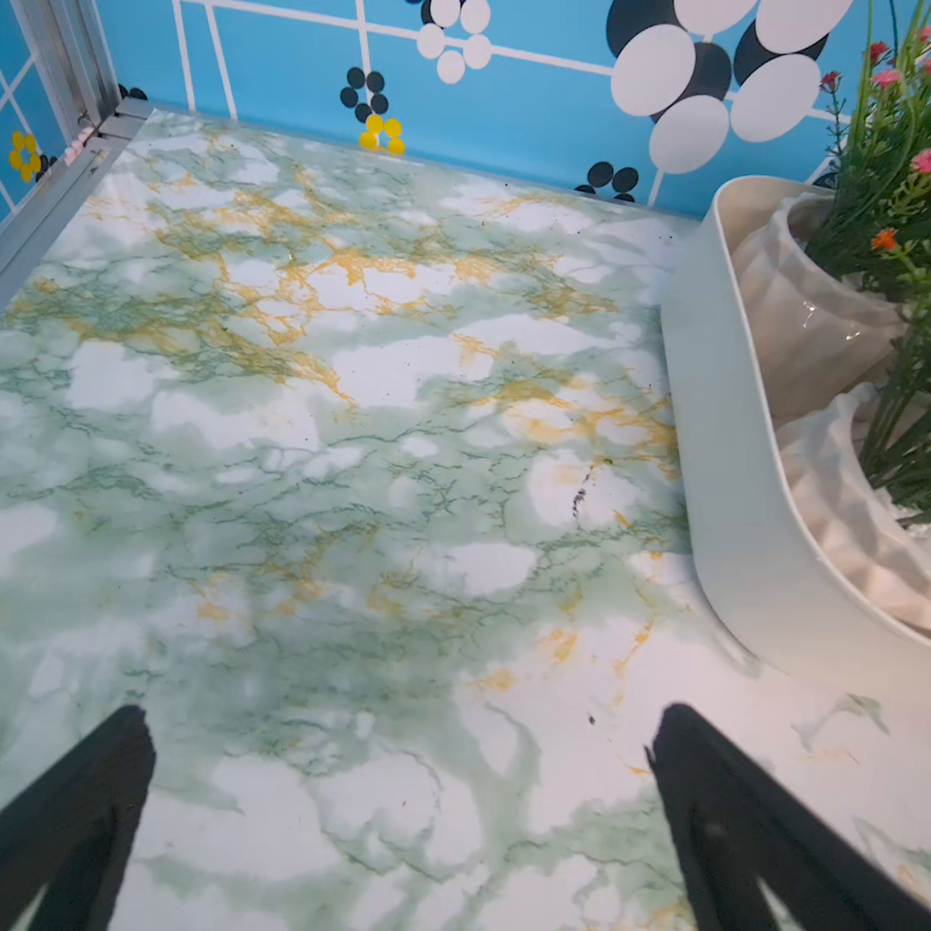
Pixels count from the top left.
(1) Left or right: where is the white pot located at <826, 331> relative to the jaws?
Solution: right
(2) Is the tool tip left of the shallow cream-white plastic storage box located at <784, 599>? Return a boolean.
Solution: true
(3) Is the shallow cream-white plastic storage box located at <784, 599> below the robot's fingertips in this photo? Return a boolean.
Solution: false
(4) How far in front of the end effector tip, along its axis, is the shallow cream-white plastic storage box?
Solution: ~8.7 cm
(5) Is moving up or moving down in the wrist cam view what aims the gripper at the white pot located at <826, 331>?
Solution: up
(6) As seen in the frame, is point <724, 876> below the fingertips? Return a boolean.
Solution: true
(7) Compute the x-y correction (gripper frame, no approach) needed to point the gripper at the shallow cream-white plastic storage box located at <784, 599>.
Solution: right by 14.8 cm, then down by 5.2 cm
